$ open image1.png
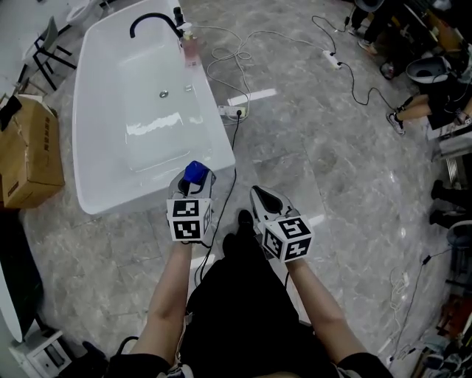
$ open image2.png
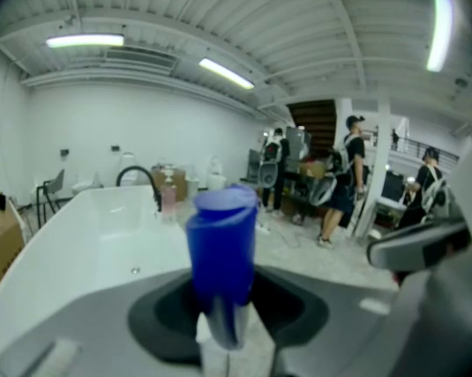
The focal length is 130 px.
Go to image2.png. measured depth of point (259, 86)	2.84 m
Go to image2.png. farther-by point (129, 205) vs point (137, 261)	0.31 m
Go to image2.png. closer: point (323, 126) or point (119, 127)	point (119, 127)
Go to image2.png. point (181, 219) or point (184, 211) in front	point (181, 219)
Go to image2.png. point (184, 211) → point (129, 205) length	1.03 m
